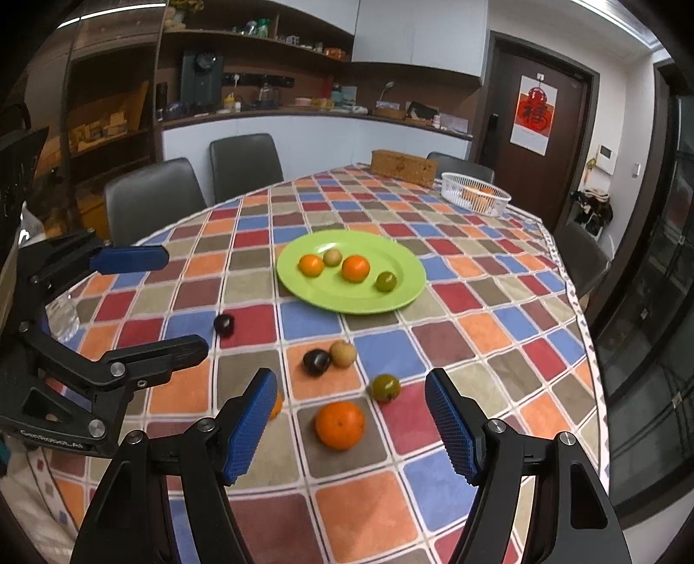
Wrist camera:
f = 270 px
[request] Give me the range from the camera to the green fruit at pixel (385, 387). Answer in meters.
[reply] 0.233 m
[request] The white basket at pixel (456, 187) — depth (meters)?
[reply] 0.760 m
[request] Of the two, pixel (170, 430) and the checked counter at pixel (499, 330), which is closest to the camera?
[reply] Pixel (170, 430)
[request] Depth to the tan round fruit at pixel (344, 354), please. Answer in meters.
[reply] 0.261 m
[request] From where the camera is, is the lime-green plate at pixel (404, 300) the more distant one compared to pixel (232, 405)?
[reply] Yes
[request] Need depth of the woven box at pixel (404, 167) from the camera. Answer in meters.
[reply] 0.925 m
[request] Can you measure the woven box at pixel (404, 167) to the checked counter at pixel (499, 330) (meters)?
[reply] 0.800 m
